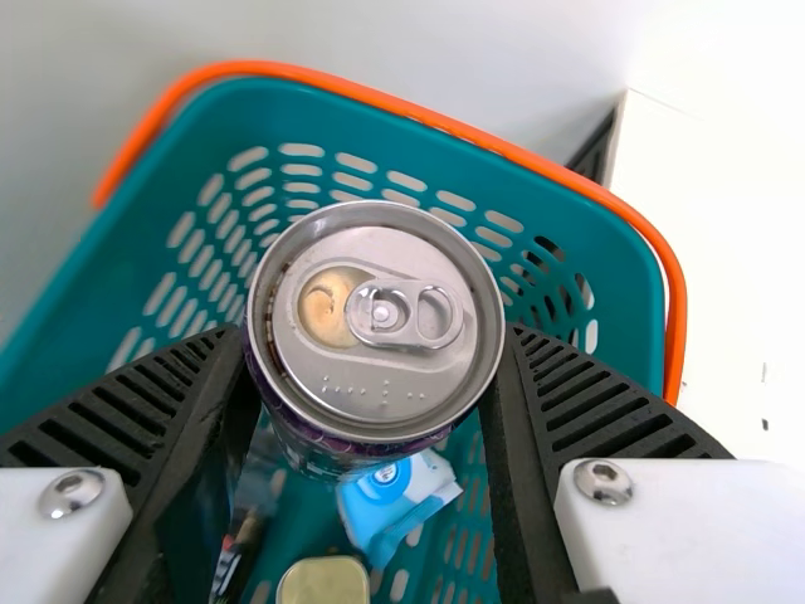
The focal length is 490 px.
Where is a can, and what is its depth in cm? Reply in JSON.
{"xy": [372, 326], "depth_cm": 10.4}
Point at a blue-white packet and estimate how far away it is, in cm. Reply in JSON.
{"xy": [381, 506], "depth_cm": 32.1}
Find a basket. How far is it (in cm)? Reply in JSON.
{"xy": [249, 145], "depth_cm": 28.3}
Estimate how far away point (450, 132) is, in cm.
27.6
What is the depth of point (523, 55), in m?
0.377
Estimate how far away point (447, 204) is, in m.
0.321
